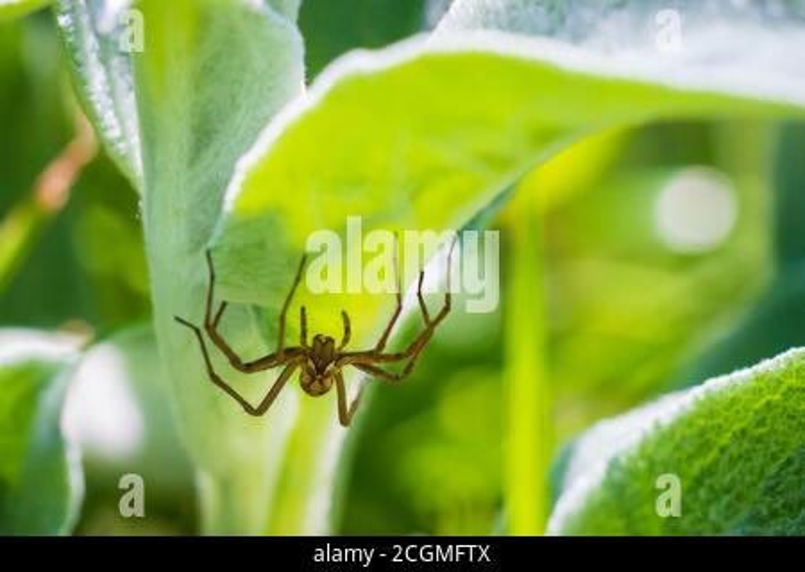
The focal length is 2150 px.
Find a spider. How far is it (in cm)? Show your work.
Pixel: (319, 351)
Edge pixels: (204, 361), (430, 336)
Span in the image = sqrt((430 - 204)**2 + (361 - 336)**2) = 227 px
Physical span ~ 2.3 cm
Depth = focal length * physical span / span in the image = 2150 * 2.3 / 227 = 21.8 cm
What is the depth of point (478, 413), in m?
0.32
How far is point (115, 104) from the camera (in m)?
0.20
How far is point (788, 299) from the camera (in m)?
0.28
